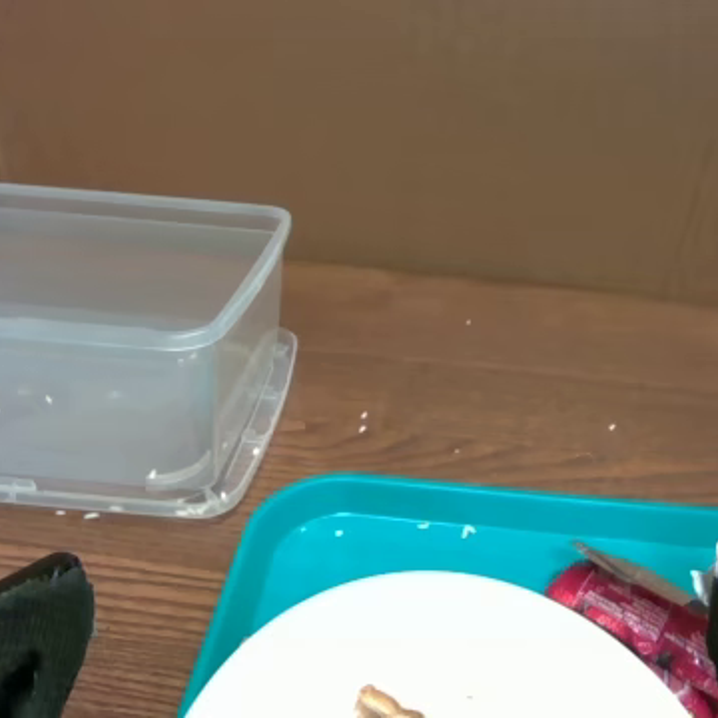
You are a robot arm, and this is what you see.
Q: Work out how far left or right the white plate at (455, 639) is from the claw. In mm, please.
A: 22 millimetres right.
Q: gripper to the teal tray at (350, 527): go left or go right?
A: Left.
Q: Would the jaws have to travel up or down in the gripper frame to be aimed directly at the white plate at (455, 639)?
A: Down.
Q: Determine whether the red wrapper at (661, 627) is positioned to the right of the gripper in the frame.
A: Yes.
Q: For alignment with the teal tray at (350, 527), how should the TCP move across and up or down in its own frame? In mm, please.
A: 26 millimetres left, 148 millimetres down.
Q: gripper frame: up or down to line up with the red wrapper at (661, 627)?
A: Down.
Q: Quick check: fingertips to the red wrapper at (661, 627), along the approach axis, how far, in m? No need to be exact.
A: 0.12 metres.
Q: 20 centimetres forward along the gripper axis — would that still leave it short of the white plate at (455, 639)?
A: No.
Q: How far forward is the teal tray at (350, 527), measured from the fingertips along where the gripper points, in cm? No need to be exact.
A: 19 centimetres.
